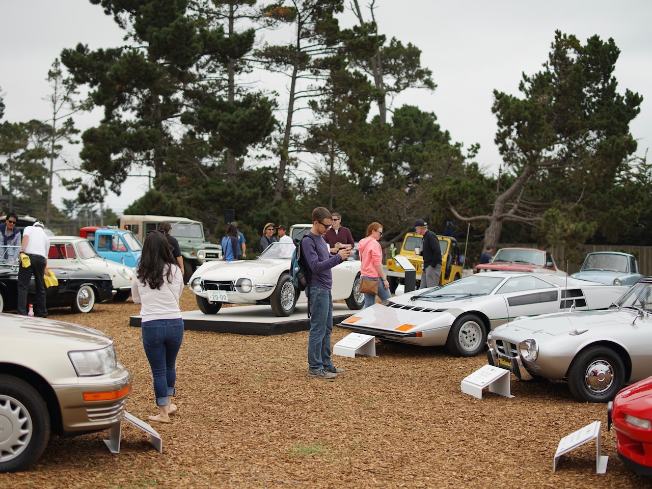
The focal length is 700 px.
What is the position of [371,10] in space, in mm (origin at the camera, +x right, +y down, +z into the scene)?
(3052, -15651, 46771)

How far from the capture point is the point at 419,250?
22.2 metres

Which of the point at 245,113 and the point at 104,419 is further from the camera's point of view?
the point at 245,113

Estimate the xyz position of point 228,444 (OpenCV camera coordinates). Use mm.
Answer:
(-772, 1594, 5532)

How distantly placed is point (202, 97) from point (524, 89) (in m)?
15.5

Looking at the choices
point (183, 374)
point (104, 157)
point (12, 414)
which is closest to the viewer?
point (12, 414)

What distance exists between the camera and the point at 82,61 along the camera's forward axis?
31832 millimetres

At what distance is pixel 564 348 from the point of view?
689 centimetres

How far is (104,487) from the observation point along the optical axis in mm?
4350

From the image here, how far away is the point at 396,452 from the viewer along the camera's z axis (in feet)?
18.0

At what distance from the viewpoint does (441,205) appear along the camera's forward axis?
30.9 m

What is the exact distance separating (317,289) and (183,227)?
16.1 metres

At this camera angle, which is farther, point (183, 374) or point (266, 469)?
point (183, 374)

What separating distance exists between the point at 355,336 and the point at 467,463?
4.63m

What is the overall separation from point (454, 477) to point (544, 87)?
27.6 meters

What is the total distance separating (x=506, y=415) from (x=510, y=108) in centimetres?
2244

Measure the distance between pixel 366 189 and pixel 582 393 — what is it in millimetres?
36606

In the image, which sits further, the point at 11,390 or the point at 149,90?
the point at 149,90

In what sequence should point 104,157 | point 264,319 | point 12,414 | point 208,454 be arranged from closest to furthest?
1. point 12,414
2. point 208,454
3. point 264,319
4. point 104,157

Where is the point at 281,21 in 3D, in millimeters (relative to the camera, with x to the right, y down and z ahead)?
(-2178, -11033, 34408)

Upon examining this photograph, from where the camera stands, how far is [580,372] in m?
6.88

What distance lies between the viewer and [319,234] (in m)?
7.99

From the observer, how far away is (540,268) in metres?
19.1
